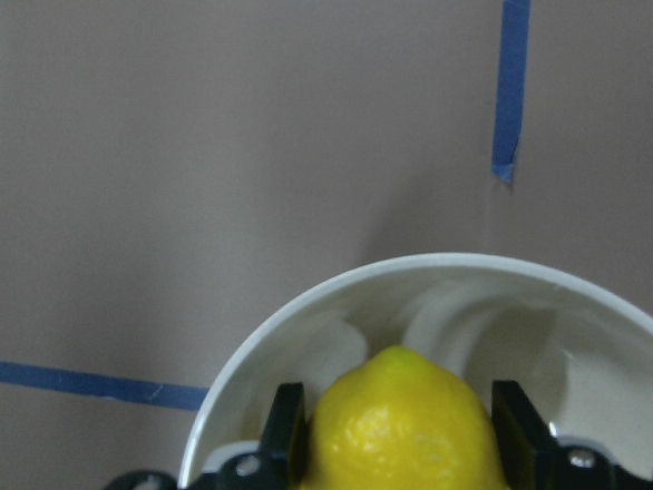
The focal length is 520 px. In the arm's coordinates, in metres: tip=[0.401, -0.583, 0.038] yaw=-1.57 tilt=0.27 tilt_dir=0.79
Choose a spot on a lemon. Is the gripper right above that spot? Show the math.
Lemon: pixel (399, 423)
Going straight down, the gripper lands at: (397, 409)
Gap right in the image ≈ 0.005 m
Gap up in the image ≈ 0.005 m (as if seen from straight overhead; perspective puts the point's pixel below the landing spot)
Image right, in the arm's axes = (cos(yaw), sin(yaw)) = (cos(-1.57), sin(-1.57)) = (0.001, -1.000)
Image up, in the arm's axes = (-sin(yaw), cos(yaw)) = (1.000, 0.001)
Move = gap right · image right + gap up · image up = 0.005 · (0.001, -1.000) + 0.005 · (1.000, 0.001) = (0.005, -0.005) m
Target = tip + move = (0.401, -0.583) + (0.005, -0.005) = (0.406, -0.588) m
Length of the move = √(0.005² + (-0.005)²) = 0.007 m
Lined up (within 0.02 m)? 0.007 < 0.02, so yes
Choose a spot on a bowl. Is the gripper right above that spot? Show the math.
Bowl: pixel (610, 378)
Going straight down, the gripper lands at: (397, 409)
Gap right in the image ≈ 0.072 m
Gap up in the image ≈ 0.002 m
Image right, in the arm's axes = (cos(yaw), sin(yaw)) = (cos(-1.57), sin(-1.57)) = (0.001, -1.000)
Image up, in the arm's axes = (-sin(yaw), cos(yaw)) = (1.000, 0.001)
Move = gap right · image right + gap up · image up = 0.072 · (0.001, -1.000) + 0.002 · (1.000, 0.001) = (0.002, -0.072) m
Target = tip + move = (0.401, -0.583) + (0.002, -0.072) = (0.403, -0.655) m
Length of the move = √(0.002² + (-0.072)²) = 0.072 m
Lined up (within 0.02 m)? 0.072 ≥ 0.02, so no
